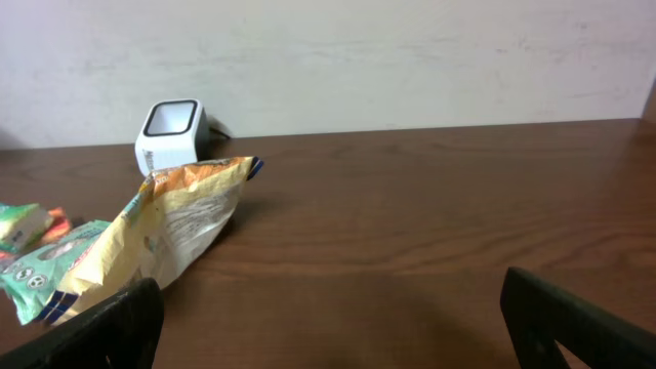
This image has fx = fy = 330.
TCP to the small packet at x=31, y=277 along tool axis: 15 centimeters
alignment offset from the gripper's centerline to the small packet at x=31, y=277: 26 centimeters to the left and 12 centimeters down
